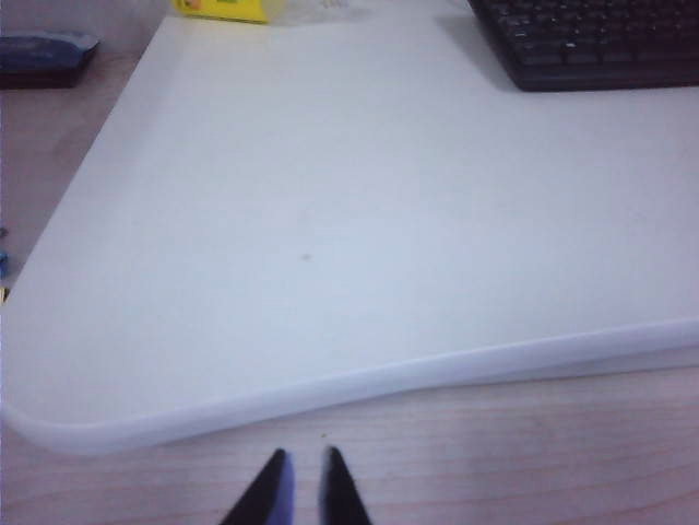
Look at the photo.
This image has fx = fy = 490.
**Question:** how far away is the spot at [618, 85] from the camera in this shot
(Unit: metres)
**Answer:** 0.331 meters

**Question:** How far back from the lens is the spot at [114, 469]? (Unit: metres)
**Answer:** 0.207 meters

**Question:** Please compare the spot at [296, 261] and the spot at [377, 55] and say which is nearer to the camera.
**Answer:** The spot at [296, 261]

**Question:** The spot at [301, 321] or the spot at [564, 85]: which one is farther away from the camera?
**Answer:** The spot at [564, 85]

